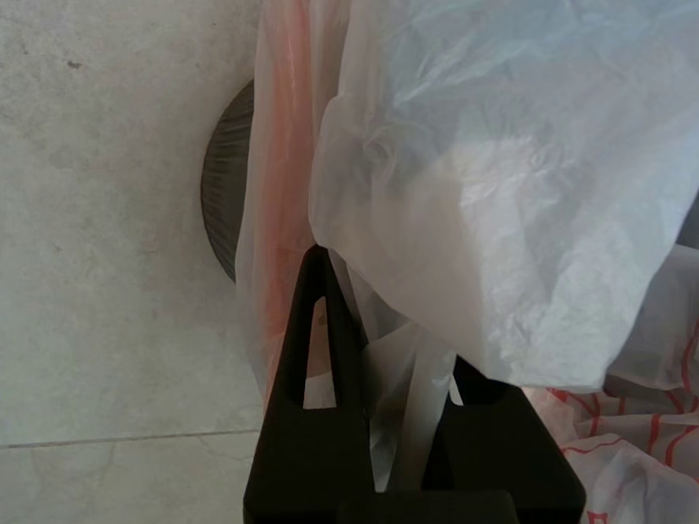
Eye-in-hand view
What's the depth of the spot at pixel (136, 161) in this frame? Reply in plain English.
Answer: Its depth is about 33.1 centimetres.
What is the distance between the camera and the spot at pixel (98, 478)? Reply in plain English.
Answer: Roughly 35.8 centimetres from the viewpoint.
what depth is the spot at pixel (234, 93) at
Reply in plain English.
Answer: I'd estimate 35.2 centimetres.
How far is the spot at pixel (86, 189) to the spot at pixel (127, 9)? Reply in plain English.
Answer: About 11.5 centimetres, straight-line.
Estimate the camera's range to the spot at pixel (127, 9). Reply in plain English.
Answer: Estimated at 31.4 centimetres.
